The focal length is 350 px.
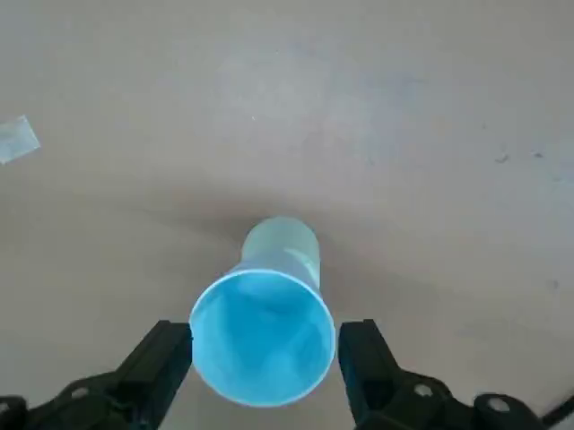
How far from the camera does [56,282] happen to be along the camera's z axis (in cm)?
33.9

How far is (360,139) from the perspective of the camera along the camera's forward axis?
323 mm

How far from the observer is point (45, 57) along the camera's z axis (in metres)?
0.301

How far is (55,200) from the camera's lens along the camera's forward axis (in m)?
0.324

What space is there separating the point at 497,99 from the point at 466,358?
0.875 feet

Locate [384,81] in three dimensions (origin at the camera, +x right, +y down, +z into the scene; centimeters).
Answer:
(8.6, -12.5, 31.4)

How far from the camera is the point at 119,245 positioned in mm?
334

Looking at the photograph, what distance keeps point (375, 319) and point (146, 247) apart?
0.789 ft

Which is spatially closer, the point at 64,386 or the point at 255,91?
the point at 255,91

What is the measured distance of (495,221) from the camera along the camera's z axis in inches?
13.47

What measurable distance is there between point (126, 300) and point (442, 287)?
321 mm

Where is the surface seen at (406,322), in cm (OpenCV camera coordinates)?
(12.2, 10.9, 36.0)

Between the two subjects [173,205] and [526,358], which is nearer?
[173,205]

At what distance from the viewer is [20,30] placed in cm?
29.6

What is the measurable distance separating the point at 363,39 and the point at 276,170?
0.140 metres

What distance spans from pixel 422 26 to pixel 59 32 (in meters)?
0.318

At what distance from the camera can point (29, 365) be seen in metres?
0.355

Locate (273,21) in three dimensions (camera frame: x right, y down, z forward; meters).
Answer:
(-0.014, -0.172, 0.301)

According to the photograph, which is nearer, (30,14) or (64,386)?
(30,14)

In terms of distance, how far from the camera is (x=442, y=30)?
0.307 m

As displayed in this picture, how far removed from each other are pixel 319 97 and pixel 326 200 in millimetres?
95
